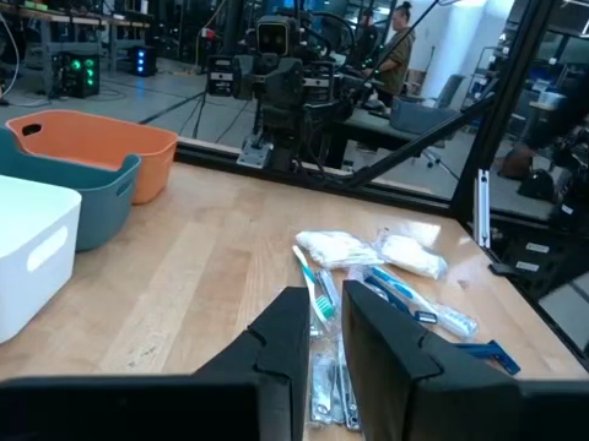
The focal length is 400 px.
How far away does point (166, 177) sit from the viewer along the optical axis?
1.944 ft

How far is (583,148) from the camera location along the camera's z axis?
0.766 m

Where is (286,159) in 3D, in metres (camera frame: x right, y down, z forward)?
(-0.016, -0.115, 0.756)

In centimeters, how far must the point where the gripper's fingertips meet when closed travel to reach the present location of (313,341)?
27.4

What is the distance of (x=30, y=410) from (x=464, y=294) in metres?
0.542

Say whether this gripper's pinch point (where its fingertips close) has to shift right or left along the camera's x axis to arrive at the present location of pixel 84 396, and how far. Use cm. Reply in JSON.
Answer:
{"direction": "left", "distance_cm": 2.7}

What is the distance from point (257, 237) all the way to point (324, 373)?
0.808ft

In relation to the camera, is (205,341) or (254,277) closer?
(205,341)

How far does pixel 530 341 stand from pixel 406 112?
0.845m

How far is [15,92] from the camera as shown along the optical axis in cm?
376.6

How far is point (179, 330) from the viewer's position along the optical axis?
34.8 cm

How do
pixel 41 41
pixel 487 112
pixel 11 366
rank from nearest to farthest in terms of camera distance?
pixel 11 366 < pixel 487 112 < pixel 41 41

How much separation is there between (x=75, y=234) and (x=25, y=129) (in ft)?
0.923

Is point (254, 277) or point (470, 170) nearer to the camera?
point (254, 277)

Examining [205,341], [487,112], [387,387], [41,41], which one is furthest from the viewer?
[41,41]

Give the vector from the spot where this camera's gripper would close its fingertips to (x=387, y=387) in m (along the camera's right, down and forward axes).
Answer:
(0.009, 0.010, -0.038)

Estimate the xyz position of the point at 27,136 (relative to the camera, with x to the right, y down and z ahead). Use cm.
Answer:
(-37.4, -11.8, 54.6)

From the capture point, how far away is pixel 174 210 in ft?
1.842

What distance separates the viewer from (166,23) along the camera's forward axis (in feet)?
15.473

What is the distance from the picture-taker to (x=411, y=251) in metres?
0.581

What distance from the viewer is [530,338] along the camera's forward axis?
45.4cm

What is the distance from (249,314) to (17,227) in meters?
0.241

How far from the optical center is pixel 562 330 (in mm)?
480

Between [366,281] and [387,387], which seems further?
[366,281]

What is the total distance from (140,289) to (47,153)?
347 mm

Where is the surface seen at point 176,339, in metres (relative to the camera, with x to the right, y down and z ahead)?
(-0.102, 0.102, 0.337)

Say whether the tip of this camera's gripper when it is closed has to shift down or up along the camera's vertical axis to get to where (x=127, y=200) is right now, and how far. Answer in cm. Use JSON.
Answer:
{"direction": "up", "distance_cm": 4.4}
